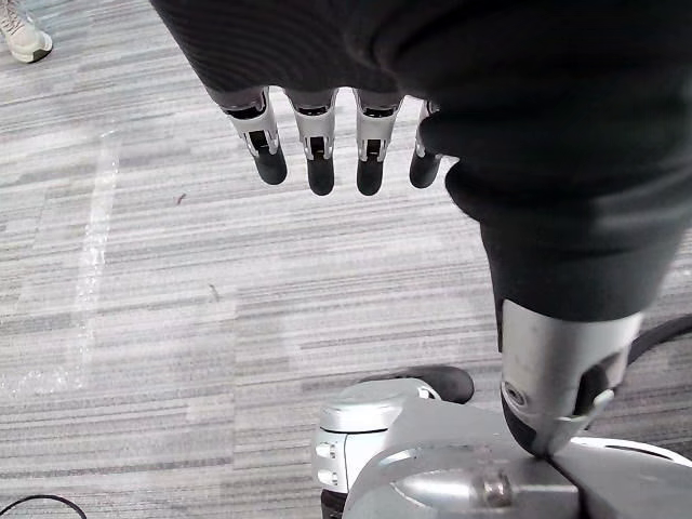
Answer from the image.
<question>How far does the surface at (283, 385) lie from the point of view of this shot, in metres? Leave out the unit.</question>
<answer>0.561</answer>
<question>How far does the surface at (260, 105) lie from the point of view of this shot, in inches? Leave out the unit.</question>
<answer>4.6</answer>
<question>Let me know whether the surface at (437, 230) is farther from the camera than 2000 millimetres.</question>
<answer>No</answer>
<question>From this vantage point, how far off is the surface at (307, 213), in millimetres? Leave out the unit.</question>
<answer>668</answer>
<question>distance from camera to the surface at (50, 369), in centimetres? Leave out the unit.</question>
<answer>60.7</answer>
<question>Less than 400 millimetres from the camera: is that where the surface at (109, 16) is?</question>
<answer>No</answer>
